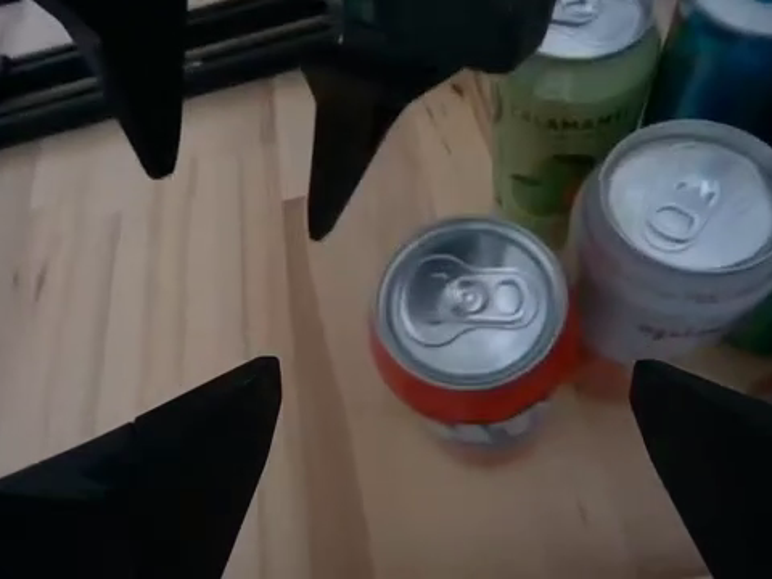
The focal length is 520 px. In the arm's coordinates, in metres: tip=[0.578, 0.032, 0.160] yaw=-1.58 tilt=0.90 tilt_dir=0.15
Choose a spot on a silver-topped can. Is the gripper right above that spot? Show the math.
Silver-topped can: pixel (473, 348)
Where the gripper would land: (502, 500)
Gap right in the picture ≈ 0.000 m
Gap up in the picture ≈ 0.023 m
Picture right, in the arm's axes = (cos(yaw), sin(yaw)) = (cos(-1.58), sin(-1.58)) = (-0.009, -1.000)
Picture up, in the arm's axes = (-sin(yaw), cos(yaw)) = (1.000, -0.009)
Move = gap right × picture right + gap up × picture up = 0.000 × (-0.009, -1.000) + 0.023 × (1.000, -0.009) = (0.023, 0.000) m
Target = tip + move = (0.578, 0.032) + (0.023, 0.000) = (0.601, 0.032) m
Length of the move = √(0.023² + 0.000²) = 0.023 m
Lined up (within 0.02 m)? 0.023 ≥ 0.02, so no
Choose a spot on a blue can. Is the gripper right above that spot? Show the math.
Blue can: pixel (750, 47)
Where the gripper would land: (502, 500)
Gap right in the picture ≈ 0.096 m
Gap up in the picture ≈ 0.114 m
Picture right, in the arm's axes = (cos(yaw), sin(yaw)) = (cos(-1.58), sin(-1.58)) = (-0.009, -1.000)
Picture up, in the arm's axes = (-sin(yaw), cos(yaw)) = (1.000, -0.009)
Move = gap right × picture right + gap up × picture up = 0.096 × (-0.009, -1.000) + 0.114 × (1.000, -0.009) = (0.113, -0.097) m
Target = tip + move = (0.578, 0.032) + (0.113, -0.097) = (0.691, -0.065) m
Length of the move = √(0.113² + (-0.097)²) = 0.149 m
Lined up (within 0.02 m)? 0.149 ≥ 0.02, so no
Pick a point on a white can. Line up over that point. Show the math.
White can: pixel (689, 203)
Where the gripper would land: (502, 500)
Gap right in the picture ≈ 0.065 m
Gap up in the picture ≈ 0.061 m
Picture right, in the arm's axes = (cos(yaw), sin(yaw)) = (cos(-1.58), sin(-1.58)) = (-0.009, -1.000)
Picture up, in the arm's axes = (-sin(yaw), cos(yaw)) = (1.000, -0.009)
Move = gap right × picture right + gap up × picture up = 0.065 × (-0.009, -1.000) + 0.061 × (1.000, -0.009) = (0.060, -0.066) m
Target = tip + move = (0.578, 0.032) + (0.060, -0.066) = (0.638, -0.034) m
Length of the move = √(0.060² + (-0.066)²) = 0.089 m
Lined up to begin with (within 0.02 m)? 0.089 ≥ 0.02, so no
